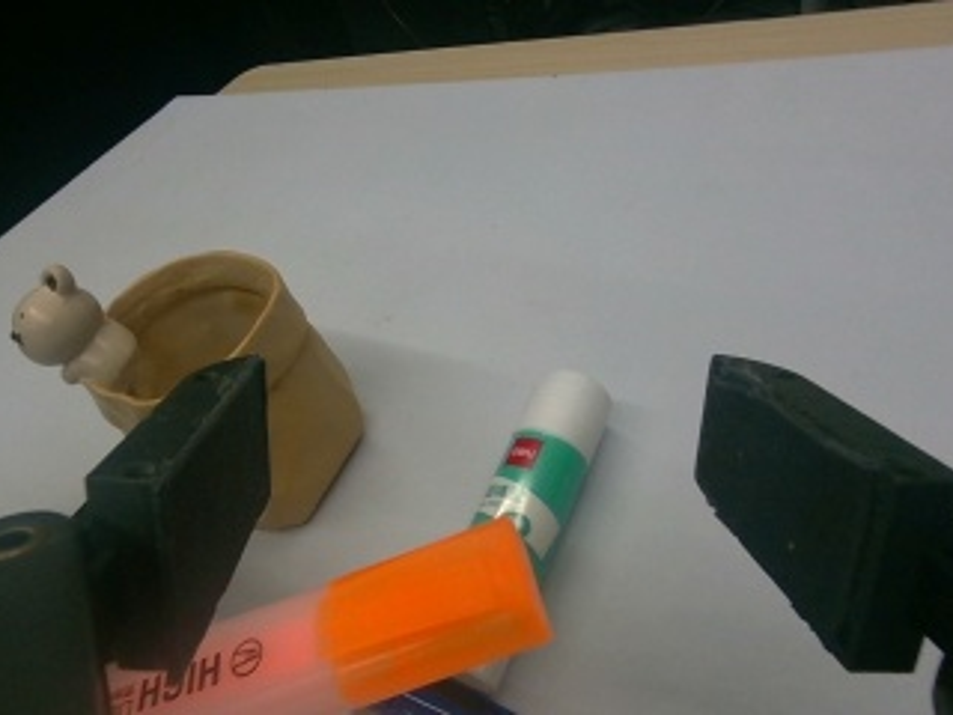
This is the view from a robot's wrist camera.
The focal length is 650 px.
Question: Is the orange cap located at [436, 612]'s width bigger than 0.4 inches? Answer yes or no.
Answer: Yes

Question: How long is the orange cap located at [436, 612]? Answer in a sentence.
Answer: I'd guess 1.6 inches.

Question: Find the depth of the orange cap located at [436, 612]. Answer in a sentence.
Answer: I'd say 4.5 inches.

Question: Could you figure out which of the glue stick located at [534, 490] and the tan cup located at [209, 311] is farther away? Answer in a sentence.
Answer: My answer is the tan cup.

